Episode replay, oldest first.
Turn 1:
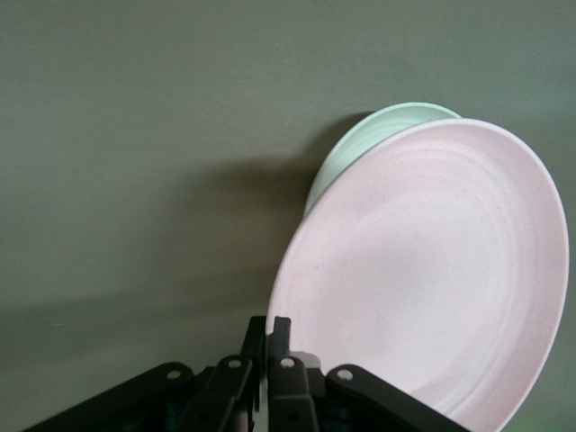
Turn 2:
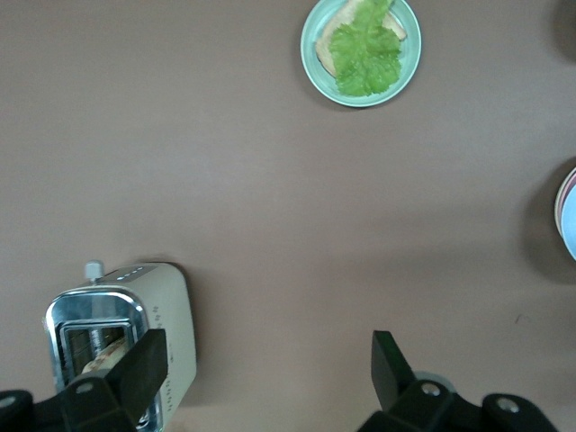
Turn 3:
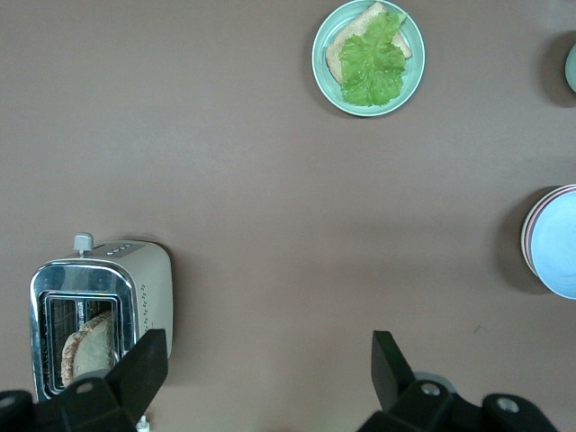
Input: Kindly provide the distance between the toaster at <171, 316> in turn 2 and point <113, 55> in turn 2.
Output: 18.5 inches.
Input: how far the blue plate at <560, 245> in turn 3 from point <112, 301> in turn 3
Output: 30.7 inches.
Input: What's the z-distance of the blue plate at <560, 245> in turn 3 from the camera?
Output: 25.7 inches.
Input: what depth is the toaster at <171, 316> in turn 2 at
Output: 22.2 inches.
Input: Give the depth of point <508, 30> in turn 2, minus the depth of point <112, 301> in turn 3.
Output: 3.7 inches.
